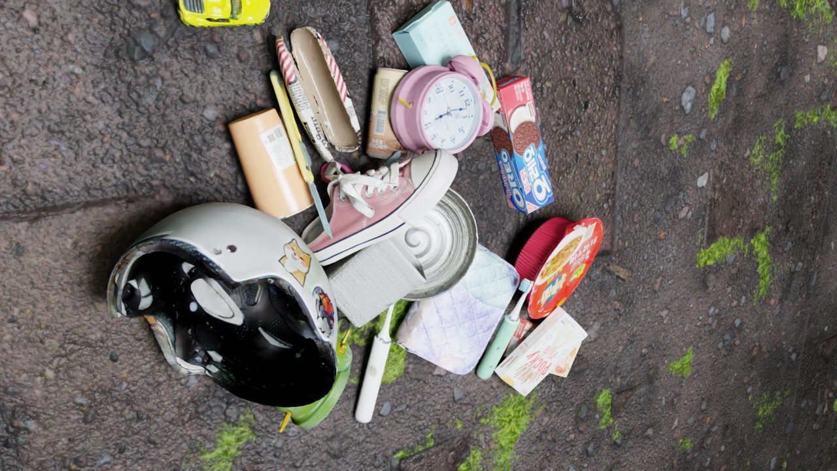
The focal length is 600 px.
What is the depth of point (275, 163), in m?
0.69
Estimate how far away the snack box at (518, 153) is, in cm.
92.6
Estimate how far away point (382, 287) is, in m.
0.76
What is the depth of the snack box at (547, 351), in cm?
103.0
